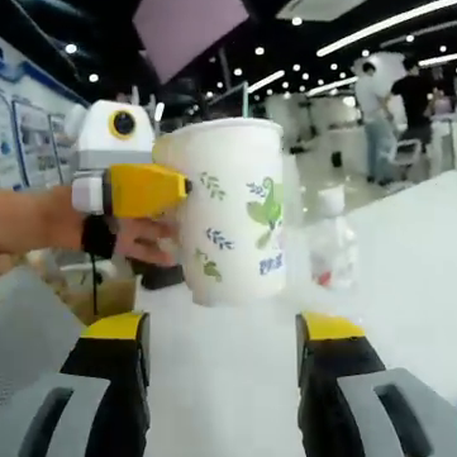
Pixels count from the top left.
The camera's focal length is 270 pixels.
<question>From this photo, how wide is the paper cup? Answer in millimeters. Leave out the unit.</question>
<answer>48</answer>
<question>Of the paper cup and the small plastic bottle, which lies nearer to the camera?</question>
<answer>paper cup</answer>
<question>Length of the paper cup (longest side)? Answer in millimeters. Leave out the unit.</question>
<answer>80</answer>
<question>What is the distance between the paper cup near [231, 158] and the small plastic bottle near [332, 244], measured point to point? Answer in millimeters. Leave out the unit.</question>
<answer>225</answer>
